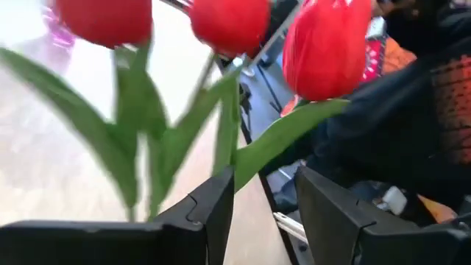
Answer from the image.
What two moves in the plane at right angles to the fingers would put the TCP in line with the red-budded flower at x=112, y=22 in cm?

5.9 cm left / 6.5 cm up

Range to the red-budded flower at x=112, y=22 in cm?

roughly 9.1 cm

